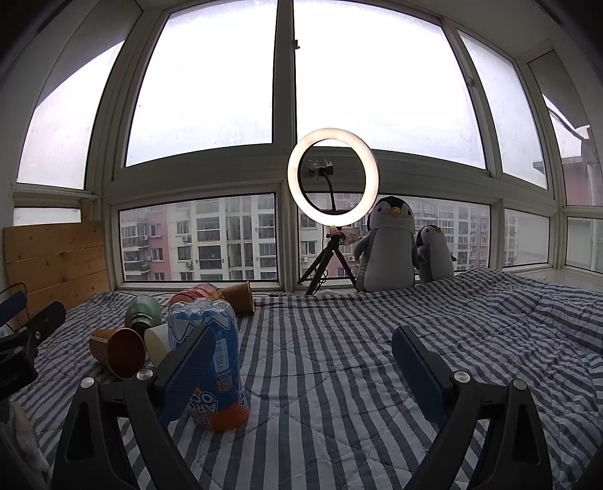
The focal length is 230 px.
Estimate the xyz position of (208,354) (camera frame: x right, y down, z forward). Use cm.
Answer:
(-4.7, 4.6, 10.3)

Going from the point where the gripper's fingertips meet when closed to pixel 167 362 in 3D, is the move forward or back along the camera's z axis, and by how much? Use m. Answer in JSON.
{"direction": "back", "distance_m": 0.055}

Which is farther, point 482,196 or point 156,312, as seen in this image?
point 482,196

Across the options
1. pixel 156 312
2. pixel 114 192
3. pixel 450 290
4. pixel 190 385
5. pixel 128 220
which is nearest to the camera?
pixel 190 385

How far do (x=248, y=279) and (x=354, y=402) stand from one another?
59.6cm

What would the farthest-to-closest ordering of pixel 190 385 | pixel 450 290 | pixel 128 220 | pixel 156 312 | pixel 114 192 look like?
1. pixel 128 220
2. pixel 114 192
3. pixel 450 290
4. pixel 156 312
5. pixel 190 385

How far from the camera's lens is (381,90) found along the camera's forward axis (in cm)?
65.9

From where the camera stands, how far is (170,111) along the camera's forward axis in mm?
610

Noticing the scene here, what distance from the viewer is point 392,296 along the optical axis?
1.824 ft

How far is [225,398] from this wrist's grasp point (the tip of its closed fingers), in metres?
0.117

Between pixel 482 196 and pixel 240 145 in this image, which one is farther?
pixel 482 196

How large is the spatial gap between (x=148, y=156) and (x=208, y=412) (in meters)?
0.830

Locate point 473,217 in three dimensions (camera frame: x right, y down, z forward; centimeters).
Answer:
(69.8, -18.2, 75.2)

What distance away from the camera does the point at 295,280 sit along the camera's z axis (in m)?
0.713

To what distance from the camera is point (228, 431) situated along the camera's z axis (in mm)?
170

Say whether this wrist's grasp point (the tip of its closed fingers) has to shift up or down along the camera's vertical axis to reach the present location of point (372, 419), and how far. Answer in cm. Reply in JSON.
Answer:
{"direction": "down", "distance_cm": 12.0}

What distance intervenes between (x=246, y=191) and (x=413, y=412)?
2.232ft

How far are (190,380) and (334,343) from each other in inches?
11.91

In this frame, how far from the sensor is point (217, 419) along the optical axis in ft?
0.551

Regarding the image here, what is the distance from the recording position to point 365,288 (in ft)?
2.112

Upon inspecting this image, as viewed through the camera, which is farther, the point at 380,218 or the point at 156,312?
the point at 380,218

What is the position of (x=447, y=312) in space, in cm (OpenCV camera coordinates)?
(31.6, 10.9, 42.6)

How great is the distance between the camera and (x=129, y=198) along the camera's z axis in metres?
0.628

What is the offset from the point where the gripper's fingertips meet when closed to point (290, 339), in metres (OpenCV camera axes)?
(-0.020, 0.093, 0.248)

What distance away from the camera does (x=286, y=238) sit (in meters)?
0.689

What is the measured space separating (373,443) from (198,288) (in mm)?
381

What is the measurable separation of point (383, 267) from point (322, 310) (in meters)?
0.235
